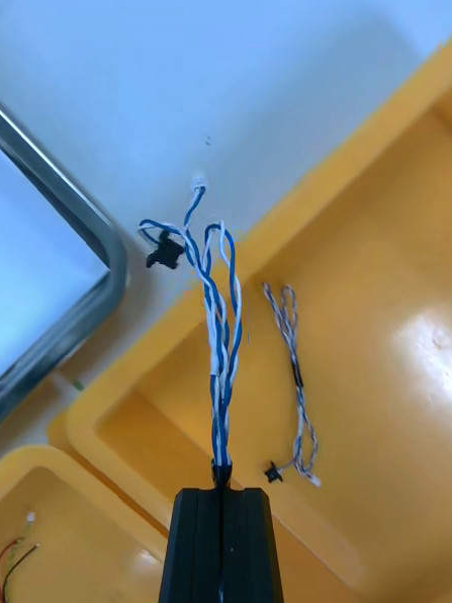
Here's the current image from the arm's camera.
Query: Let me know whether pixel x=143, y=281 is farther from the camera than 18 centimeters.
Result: Yes
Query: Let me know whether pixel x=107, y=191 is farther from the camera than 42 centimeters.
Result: No
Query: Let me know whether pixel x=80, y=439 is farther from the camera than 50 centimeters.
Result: No
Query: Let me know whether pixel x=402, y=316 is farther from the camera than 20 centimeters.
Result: Yes
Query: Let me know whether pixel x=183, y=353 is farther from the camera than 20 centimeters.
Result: Yes
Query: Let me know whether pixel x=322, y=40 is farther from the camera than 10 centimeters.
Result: Yes
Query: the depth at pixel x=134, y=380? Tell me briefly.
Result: 21.3 centimeters from the camera.
